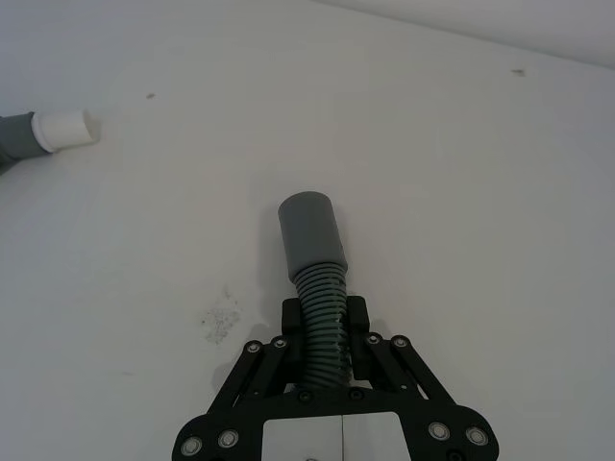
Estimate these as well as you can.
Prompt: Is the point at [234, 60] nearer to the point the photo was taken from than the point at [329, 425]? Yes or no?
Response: no

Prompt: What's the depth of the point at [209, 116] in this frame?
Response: Roughly 0.236 m.

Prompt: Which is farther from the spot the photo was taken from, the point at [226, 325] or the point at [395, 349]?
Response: I think the point at [226, 325].

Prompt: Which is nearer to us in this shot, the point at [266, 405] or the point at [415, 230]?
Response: I'd say the point at [266, 405].

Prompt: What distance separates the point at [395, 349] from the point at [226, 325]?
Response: Somewhere around 0.079 m.

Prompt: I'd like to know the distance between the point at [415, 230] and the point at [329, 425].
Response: Roughly 0.122 m in a straight line.

